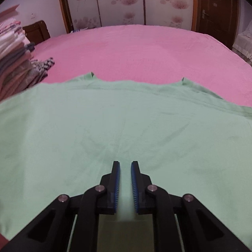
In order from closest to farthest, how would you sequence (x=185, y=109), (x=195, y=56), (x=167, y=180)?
(x=167, y=180)
(x=185, y=109)
(x=195, y=56)

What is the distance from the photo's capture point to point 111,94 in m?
0.183

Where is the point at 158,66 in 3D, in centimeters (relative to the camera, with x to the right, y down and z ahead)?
(7.1, -13.0, 23.3)

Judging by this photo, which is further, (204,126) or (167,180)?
(204,126)

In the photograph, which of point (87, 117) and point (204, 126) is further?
point (87, 117)

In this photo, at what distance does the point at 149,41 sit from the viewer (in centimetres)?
39.2

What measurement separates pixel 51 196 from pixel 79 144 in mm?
74

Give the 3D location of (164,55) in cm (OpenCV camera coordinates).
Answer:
(10.4, -19.2, 27.5)

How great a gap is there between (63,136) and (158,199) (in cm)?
13.6

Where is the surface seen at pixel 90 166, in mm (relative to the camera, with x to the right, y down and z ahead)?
(-38, 43, 121)

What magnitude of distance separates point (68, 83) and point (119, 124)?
163mm

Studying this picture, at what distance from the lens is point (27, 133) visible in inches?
6.11

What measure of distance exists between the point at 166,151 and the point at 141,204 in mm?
70

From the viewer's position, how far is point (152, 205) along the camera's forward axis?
63mm

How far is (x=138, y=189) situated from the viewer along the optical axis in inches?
3.05

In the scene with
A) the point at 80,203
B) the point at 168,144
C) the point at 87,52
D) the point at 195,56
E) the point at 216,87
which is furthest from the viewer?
the point at 87,52

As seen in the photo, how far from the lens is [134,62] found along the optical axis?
9.92 inches

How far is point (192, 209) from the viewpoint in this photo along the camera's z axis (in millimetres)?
51

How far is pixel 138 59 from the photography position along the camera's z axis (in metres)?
0.262

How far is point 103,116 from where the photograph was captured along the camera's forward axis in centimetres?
15.8

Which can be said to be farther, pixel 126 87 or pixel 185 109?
pixel 126 87

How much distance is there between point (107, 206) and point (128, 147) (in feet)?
0.242

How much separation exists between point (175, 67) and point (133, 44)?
227mm
